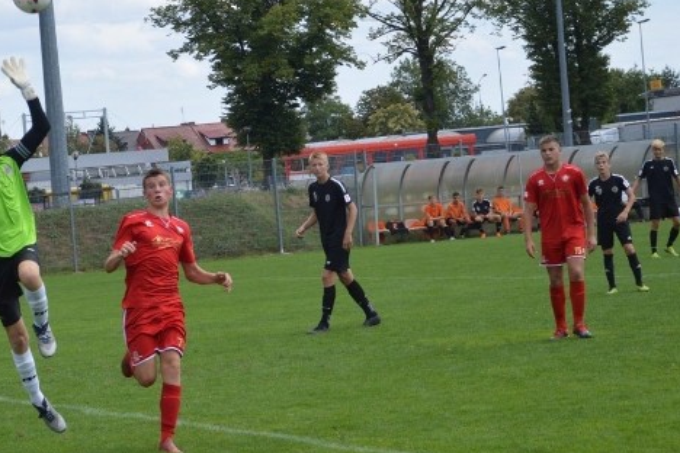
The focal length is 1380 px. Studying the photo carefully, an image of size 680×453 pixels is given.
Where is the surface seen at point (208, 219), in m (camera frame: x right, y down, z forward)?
(-4.05, -0.20, 42.54)

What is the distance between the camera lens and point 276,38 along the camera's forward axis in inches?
1974

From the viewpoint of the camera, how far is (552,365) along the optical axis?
12998 mm

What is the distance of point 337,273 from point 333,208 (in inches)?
32.5

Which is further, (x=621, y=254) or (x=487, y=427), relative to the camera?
(x=621, y=254)

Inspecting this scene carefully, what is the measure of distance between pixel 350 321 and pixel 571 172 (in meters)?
4.56

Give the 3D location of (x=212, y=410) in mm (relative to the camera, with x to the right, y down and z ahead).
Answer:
(-1076, 1555, 11700)

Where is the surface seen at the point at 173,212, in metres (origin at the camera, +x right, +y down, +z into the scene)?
(-4.84, -0.40, 40.10)

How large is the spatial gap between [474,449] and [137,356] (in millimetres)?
2510

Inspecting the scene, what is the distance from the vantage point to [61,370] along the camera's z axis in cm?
1512

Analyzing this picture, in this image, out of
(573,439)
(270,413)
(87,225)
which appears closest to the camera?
(573,439)

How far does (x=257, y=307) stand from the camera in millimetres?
22262

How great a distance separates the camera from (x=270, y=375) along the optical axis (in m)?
13.7

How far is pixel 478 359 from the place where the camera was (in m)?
13.8

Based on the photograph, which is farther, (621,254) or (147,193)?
(621,254)

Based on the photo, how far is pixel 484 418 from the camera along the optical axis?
10.4 m

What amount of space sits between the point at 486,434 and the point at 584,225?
602 cm

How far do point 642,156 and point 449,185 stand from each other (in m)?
6.07

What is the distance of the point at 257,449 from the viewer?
973 cm

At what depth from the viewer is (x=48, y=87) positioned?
130 ft

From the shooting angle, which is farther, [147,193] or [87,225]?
[87,225]

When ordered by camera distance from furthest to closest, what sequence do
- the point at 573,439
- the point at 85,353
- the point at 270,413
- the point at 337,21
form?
the point at 337,21
the point at 85,353
the point at 270,413
the point at 573,439

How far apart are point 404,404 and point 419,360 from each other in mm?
2728
